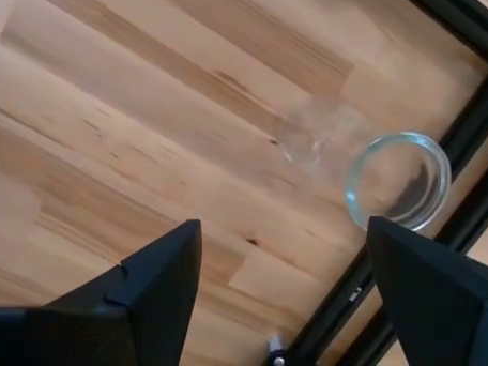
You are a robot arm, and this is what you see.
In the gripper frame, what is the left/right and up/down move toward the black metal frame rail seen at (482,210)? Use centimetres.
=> Right 18.8 centimetres and down 8.0 centimetres.
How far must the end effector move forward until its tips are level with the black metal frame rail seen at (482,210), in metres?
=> 0.174 metres.
